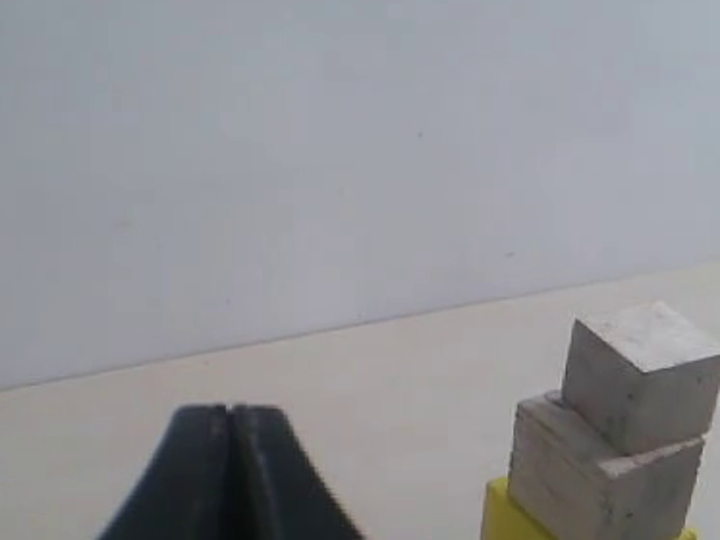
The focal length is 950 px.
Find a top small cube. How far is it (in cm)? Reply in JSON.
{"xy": [645, 373], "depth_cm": 34.9}
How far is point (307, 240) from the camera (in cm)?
73.5
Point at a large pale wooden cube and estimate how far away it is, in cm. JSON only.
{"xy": [610, 506], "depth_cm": 36.4}
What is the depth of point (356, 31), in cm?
67.1
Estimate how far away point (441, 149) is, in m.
0.735
